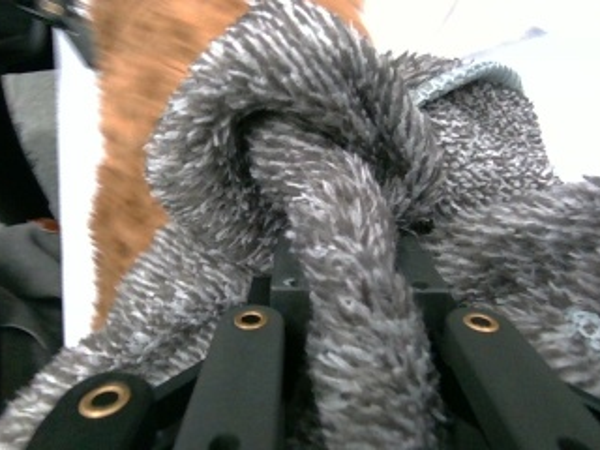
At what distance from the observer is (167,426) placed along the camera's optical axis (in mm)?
64

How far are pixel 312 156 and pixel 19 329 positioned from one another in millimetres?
302

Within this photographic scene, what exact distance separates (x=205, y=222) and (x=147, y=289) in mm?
24

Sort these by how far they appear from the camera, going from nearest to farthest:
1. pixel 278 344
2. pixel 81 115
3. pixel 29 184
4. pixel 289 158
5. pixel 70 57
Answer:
pixel 278 344, pixel 289 158, pixel 81 115, pixel 70 57, pixel 29 184

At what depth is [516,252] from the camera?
0.102m

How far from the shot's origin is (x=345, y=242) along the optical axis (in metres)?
0.077

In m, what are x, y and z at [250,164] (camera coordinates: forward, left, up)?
(0.091, 0.011, 0.014)

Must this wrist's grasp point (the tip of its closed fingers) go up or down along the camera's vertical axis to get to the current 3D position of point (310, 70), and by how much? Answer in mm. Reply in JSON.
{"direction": "up", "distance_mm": 37}

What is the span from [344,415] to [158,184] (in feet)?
0.206

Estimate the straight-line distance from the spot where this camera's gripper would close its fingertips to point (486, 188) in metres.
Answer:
0.051

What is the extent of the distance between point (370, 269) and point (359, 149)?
0.093ft

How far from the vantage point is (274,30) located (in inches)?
3.25

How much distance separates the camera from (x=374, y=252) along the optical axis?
0.077 m

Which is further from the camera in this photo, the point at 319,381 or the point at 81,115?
the point at 81,115

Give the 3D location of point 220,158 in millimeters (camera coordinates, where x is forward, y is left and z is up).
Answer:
(89, 17, 15)

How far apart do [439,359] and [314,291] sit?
0.026 metres

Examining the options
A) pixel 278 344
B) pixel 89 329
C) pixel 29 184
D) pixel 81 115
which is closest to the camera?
pixel 278 344

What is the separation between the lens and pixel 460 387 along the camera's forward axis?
0.223 ft

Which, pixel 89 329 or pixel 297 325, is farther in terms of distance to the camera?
pixel 89 329

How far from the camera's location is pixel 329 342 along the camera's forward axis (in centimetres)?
7.1

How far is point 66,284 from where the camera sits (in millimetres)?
246

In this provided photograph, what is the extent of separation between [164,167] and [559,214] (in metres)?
0.097

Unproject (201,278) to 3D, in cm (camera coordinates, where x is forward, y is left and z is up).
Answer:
(10.4, 2.5, -1.4)

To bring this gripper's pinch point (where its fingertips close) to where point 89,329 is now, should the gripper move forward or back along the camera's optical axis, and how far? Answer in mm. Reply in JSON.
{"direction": "forward", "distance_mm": 117}

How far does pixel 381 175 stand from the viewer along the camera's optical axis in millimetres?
94

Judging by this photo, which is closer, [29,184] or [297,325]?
[297,325]

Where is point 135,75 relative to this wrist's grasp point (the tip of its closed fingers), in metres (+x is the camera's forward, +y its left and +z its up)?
(0.071, 0.083, 0.074)
